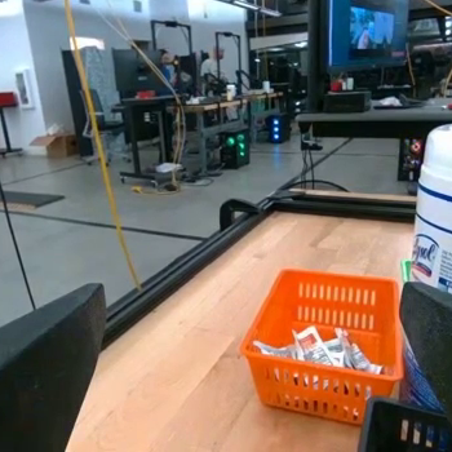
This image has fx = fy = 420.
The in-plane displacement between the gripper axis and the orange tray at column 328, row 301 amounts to 10.1 centimetres to the right and 15.3 centimetres down.
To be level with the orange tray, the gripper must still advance 25.8 centimetres.
